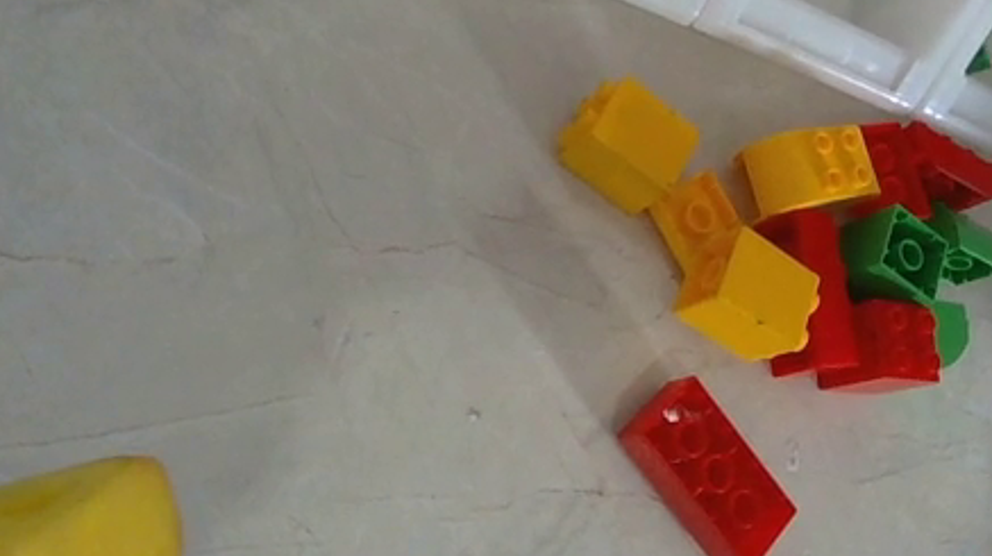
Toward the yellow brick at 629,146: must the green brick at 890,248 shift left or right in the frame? left
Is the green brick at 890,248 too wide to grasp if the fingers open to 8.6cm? nope
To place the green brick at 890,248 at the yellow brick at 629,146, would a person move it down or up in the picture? up
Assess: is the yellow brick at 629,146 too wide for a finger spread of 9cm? nope
